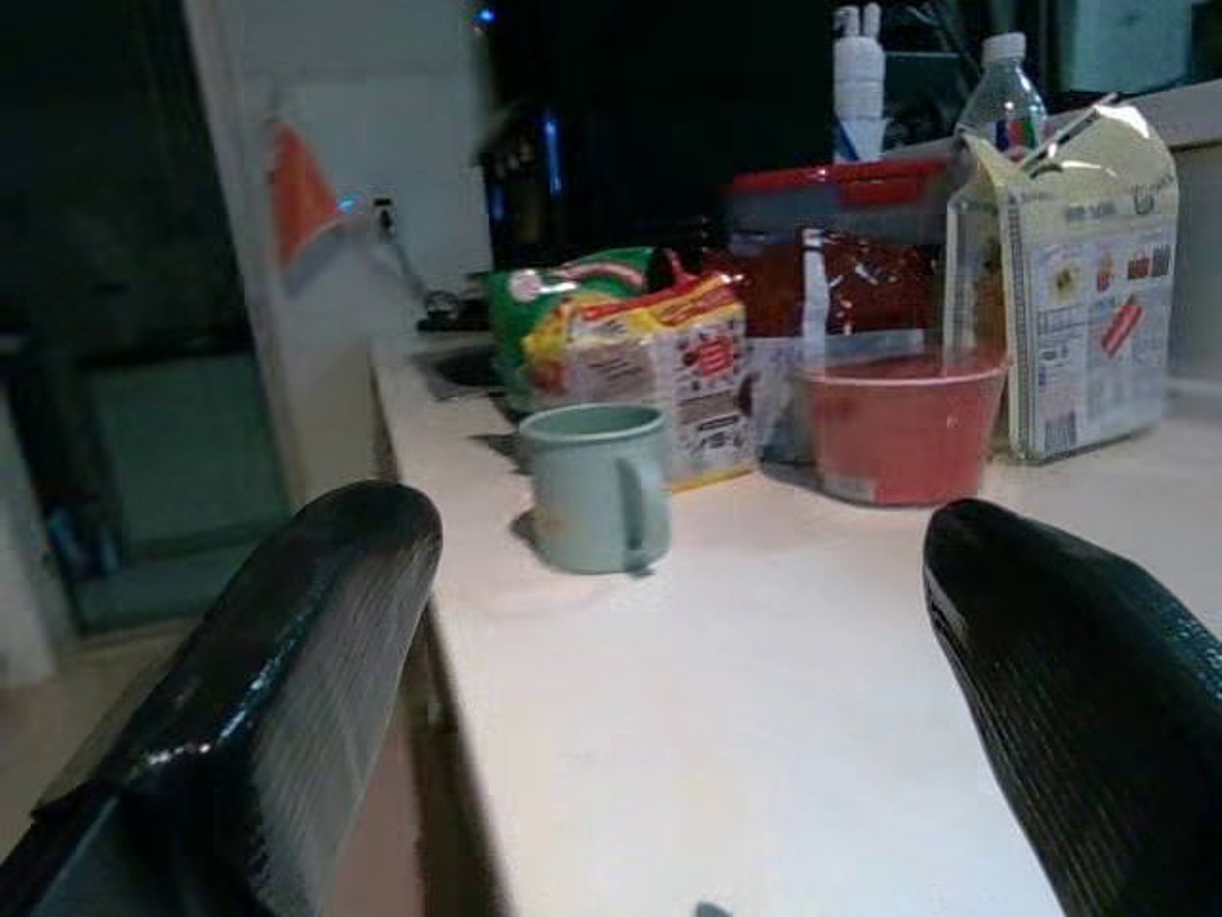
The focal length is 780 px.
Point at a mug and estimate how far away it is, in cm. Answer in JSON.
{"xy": [596, 457], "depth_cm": 40.3}
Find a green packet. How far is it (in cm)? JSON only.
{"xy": [524, 295], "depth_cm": 57.9}
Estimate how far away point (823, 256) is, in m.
0.541
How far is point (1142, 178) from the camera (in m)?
0.514
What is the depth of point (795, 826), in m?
0.233
